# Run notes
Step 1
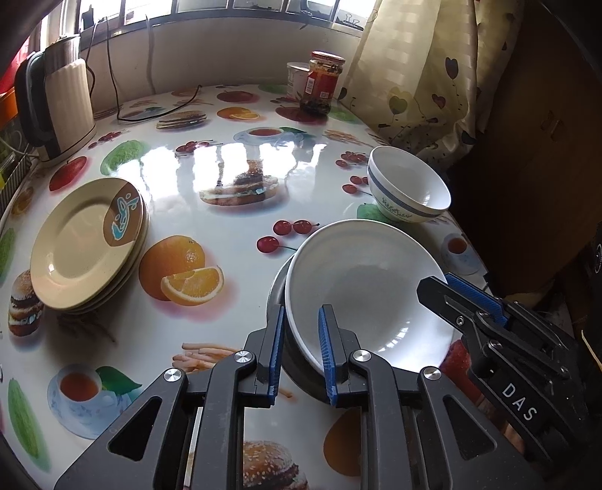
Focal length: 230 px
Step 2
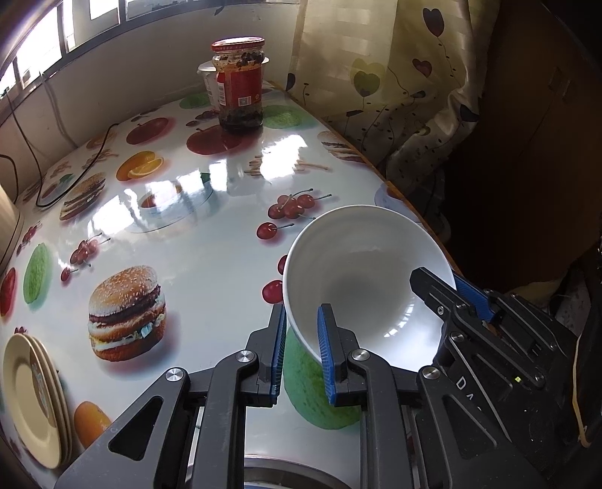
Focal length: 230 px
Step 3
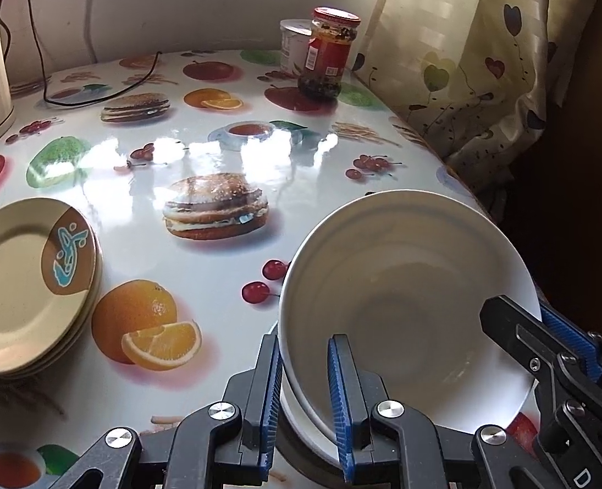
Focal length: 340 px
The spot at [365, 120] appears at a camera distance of 45.5 centimetres.
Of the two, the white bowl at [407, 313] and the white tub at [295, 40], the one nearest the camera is the white bowl.
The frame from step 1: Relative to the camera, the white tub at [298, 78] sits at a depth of 39.2 centimetres.
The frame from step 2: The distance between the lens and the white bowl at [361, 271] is 15.8 centimetres.
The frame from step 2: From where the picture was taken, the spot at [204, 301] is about 17.0 centimetres away.
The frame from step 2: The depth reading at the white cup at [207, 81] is 26.7 centimetres.
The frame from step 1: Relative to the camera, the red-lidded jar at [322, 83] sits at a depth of 34.9 centimetres.
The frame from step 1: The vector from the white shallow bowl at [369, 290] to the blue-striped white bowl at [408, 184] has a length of 18.7 centimetres.
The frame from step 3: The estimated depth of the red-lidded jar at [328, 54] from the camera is 41.2 centimetres.
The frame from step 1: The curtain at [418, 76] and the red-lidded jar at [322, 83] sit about 27.6 centimetres from each other.
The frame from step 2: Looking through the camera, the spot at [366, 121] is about 38.6 centimetres away.
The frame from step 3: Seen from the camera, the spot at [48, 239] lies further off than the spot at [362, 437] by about 13.5 centimetres.
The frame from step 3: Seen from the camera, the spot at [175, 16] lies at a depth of 48.3 centimetres.
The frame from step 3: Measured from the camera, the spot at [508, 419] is 10.6 centimetres away.
